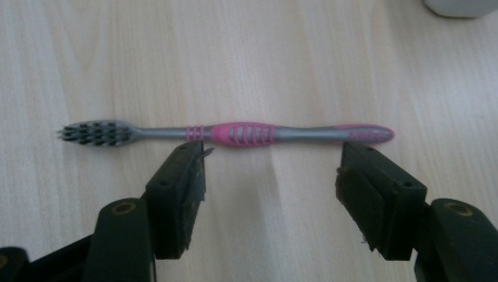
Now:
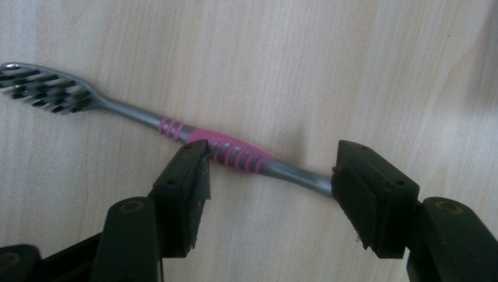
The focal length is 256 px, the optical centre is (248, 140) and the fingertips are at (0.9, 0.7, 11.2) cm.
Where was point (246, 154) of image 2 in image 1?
[259, 130]
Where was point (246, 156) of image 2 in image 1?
[259, 132]
